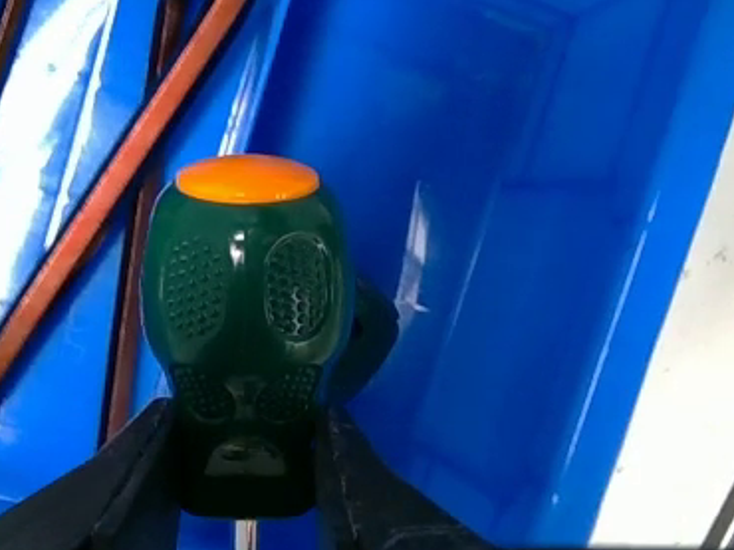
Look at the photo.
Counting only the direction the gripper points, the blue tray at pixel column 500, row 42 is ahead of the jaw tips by 5 inches.
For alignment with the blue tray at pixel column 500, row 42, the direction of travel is right.
